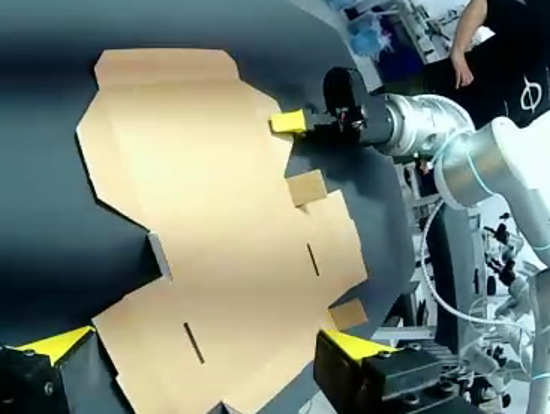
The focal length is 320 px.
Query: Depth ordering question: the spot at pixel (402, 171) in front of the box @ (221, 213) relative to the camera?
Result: no
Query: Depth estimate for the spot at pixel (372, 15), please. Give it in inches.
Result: I'd say 133.2 inches.
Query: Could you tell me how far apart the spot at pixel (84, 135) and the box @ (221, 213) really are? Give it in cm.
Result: Looks like 15.0 centimeters.
